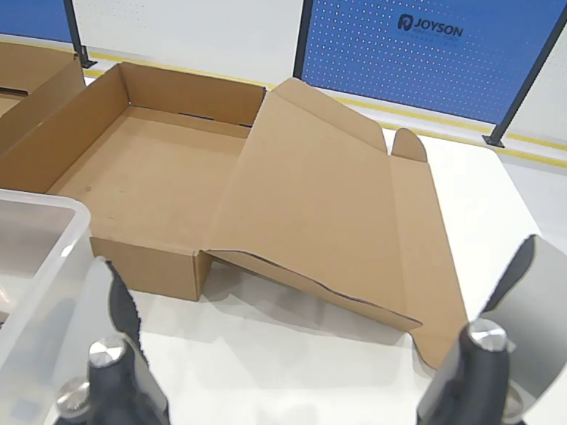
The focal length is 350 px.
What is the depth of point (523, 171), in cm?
219.4
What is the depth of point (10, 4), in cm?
215.5
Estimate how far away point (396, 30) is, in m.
2.108
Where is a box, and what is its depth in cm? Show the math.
Location: (303, 198)
Endpoints: (26, 136), (448, 244)
Span in the image = √((448 - 26)² + (244 - 136)²) = 436 px
True span ≈ 48.0 cm
Depth = focal length × true span / span in the image = 350 × 48.0 / 436 = 38.5 cm
